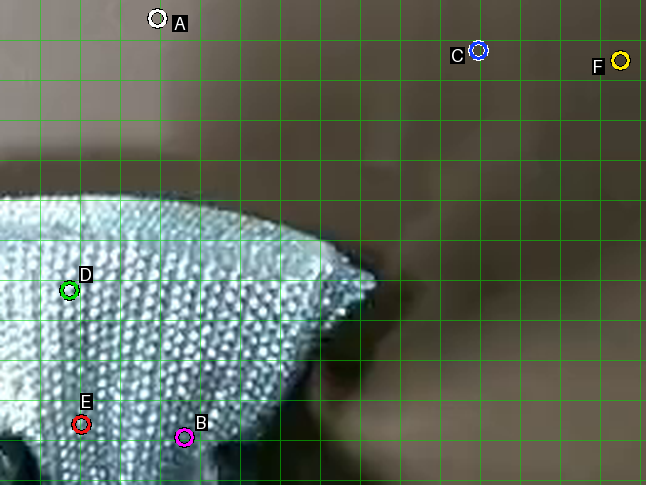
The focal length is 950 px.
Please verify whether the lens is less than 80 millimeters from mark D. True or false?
false
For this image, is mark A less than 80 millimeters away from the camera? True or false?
false
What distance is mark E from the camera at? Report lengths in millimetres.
about 144 millimeters
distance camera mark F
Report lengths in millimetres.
about 148 millimeters
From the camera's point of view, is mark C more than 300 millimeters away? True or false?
false
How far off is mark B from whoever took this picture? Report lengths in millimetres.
about 148 millimeters
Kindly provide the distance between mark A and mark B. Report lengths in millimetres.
about 64 millimeters
